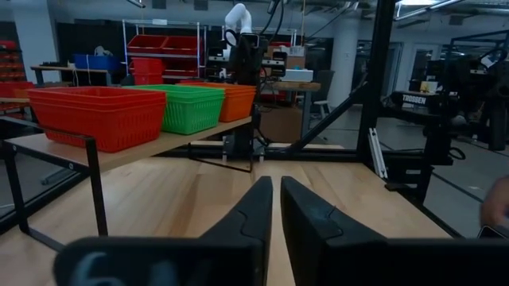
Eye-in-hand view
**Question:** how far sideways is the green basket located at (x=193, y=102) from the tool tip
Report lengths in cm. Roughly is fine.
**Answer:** left 11 cm

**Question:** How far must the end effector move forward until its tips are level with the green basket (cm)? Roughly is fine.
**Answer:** 32 cm

